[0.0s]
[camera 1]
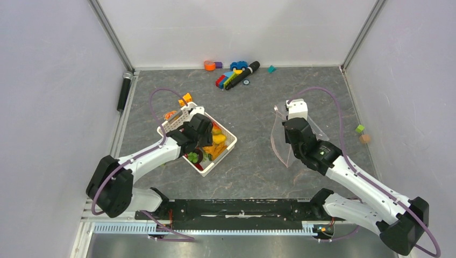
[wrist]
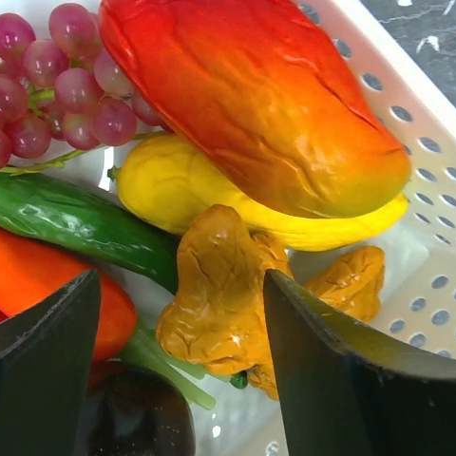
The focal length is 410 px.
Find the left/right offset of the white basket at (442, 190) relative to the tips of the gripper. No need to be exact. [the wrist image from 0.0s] Roughly 4 in to the right for the white basket at (442, 190).
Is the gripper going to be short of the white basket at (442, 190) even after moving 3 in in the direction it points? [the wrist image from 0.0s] No
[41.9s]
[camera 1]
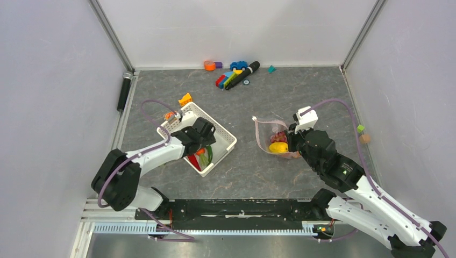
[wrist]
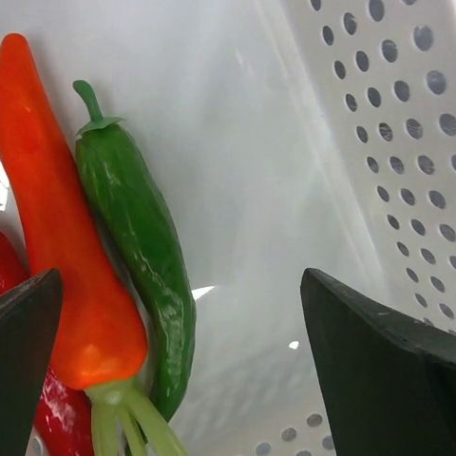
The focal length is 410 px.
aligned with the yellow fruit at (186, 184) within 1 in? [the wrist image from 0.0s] Yes
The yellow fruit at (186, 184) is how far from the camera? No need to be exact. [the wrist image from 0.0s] I'd say 6 in.
